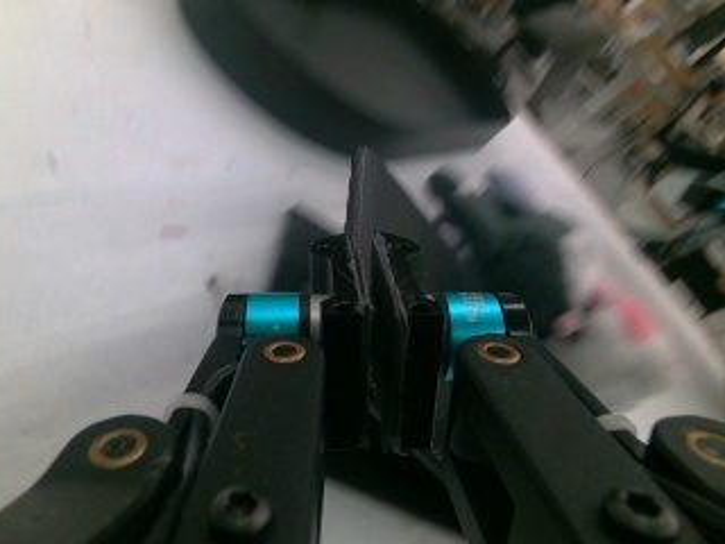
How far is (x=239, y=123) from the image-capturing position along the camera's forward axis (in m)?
0.204

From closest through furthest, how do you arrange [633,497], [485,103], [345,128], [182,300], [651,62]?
[633,497] → [182,300] → [345,128] → [485,103] → [651,62]

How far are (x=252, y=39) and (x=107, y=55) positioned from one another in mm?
57

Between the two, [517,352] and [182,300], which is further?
[182,300]

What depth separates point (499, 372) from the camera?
72 millimetres

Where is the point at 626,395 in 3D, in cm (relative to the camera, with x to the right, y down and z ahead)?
(11.0, 5.2, 21.6)

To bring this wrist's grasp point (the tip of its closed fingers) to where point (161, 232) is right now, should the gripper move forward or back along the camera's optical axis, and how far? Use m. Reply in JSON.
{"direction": "forward", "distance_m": 0.034}

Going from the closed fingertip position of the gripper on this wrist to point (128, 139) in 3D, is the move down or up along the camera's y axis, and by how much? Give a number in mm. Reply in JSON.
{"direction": "up", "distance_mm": 52}

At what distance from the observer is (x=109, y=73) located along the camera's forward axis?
0.554ft

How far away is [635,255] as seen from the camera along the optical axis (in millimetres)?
535

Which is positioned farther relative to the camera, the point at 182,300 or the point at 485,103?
the point at 485,103

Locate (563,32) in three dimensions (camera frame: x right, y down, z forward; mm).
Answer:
(1132, -1361, 2900)

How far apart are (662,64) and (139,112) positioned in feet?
8.553

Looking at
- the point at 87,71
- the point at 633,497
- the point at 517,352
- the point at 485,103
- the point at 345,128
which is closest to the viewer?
the point at 633,497

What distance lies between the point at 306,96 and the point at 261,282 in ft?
0.300

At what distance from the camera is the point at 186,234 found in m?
0.154

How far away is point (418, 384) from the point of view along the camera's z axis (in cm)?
8.6

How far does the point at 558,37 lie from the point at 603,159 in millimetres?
1303

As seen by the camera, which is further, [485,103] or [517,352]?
[485,103]

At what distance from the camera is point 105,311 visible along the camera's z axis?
0.400 feet

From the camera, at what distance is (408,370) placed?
85mm

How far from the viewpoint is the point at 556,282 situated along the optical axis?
21.1 centimetres

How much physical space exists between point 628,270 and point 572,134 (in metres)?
2.429

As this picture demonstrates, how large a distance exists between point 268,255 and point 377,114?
92mm

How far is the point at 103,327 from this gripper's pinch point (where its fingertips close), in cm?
6.5

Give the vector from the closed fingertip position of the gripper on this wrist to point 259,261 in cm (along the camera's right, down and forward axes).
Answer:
(-3.5, -1.1, 5.5)

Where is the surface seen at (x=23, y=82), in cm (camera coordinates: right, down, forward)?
(-10.5, -5.9, 14.2)
